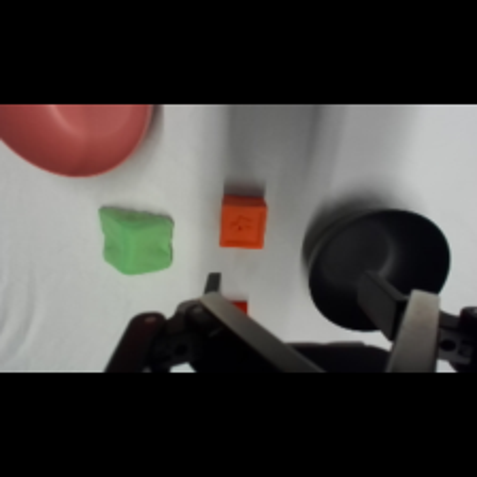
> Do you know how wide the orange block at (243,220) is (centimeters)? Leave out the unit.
5.2
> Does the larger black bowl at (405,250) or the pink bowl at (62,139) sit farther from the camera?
larger black bowl
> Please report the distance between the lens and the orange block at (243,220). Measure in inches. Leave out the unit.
12.3
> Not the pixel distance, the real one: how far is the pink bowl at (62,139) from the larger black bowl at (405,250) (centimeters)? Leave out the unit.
47.1
